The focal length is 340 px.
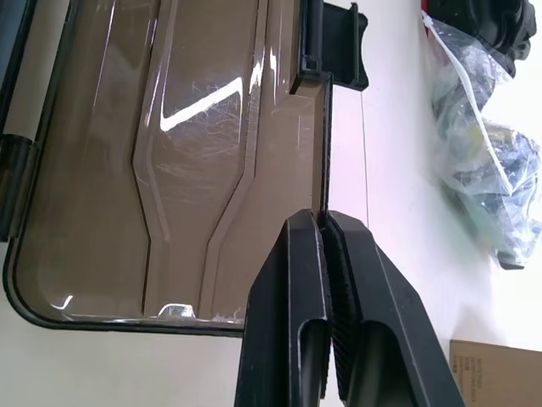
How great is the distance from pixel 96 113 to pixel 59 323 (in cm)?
7.8

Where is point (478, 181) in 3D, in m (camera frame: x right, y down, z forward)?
(0.202, -0.021, 0.317)

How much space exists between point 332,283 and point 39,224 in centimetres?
10.4

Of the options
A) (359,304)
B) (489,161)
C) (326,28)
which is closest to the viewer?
(359,304)

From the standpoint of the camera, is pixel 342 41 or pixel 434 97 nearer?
pixel 342 41

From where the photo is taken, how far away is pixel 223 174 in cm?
13.8

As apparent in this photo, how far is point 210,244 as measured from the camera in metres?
0.14

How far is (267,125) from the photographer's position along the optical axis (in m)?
0.14

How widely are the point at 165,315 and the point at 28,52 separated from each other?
0.354 ft

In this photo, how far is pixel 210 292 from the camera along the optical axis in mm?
132

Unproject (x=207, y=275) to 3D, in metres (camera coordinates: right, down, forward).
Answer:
(-0.024, 0.029, 0.132)

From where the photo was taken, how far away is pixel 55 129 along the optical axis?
4.89 inches

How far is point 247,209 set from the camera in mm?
139

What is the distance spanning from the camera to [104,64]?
0.14 m

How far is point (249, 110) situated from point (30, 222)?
0.305 feet

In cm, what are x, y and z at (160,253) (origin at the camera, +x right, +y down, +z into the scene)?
(-4.1, 1.9, 12.8)

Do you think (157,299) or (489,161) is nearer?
(157,299)

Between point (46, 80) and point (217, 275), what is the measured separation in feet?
0.32

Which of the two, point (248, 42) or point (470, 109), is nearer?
point (248, 42)

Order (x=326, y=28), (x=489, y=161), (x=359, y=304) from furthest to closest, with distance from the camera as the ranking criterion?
(x=489, y=161) → (x=326, y=28) → (x=359, y=304)

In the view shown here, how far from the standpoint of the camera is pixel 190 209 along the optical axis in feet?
0.44

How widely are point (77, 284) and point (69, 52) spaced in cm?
9.0

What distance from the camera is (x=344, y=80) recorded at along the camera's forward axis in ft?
0.40
